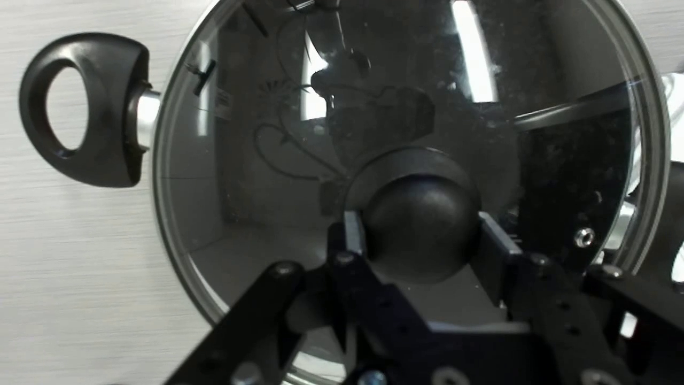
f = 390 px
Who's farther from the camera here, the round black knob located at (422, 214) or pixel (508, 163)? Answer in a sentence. Of the pair the round black knob located at (422, 214) and pixel (508, 163), the one farther out is pixel (508, 163).
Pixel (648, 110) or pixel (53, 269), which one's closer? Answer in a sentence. Checking pixel (53, 269) against pixel (648, 110), the one with less depth is pixel (648, 110).
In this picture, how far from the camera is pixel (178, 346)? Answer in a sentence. Along the camera's viewing axis, pixel (178, 346) is 0.379 m out.
